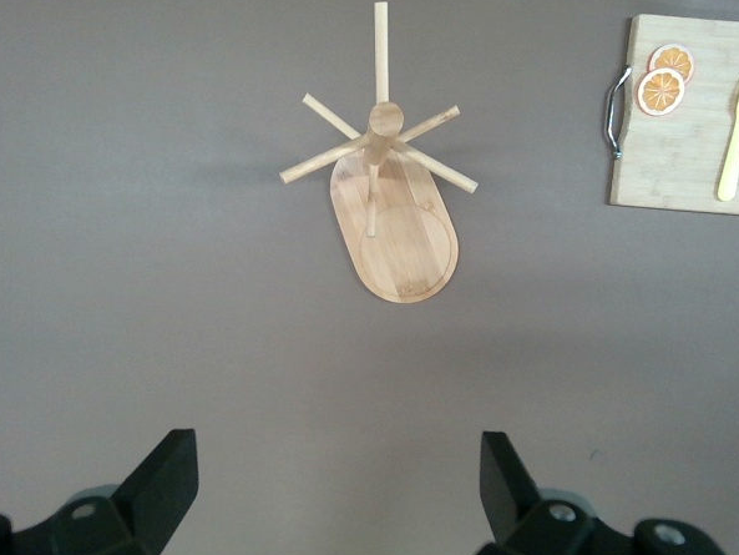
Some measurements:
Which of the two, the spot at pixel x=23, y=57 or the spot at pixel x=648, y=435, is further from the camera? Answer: the spot at pixel x=648, y=435
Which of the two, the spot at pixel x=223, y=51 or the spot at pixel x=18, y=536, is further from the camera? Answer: the spot at pixel x=223, y=51
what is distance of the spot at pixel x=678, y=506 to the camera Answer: 69.8 cm
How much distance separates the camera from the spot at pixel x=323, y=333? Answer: 64.9 cm
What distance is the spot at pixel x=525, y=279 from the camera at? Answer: 65.1 cm
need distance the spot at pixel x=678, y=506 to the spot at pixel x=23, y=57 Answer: 107.3 cm
